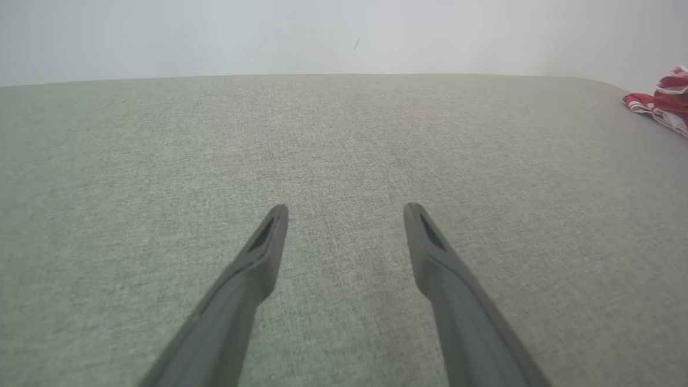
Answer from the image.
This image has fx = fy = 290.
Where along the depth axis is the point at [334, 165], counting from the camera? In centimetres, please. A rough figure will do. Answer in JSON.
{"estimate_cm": 18}
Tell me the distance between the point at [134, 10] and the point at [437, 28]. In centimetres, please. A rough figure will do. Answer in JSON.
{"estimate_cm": 50}
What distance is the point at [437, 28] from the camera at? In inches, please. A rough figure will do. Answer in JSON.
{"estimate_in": 21}
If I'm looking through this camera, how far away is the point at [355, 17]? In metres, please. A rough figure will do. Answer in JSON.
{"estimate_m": 0.49}
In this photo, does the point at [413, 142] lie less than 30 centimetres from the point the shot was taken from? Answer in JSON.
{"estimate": true}
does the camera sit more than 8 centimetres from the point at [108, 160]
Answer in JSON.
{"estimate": true}
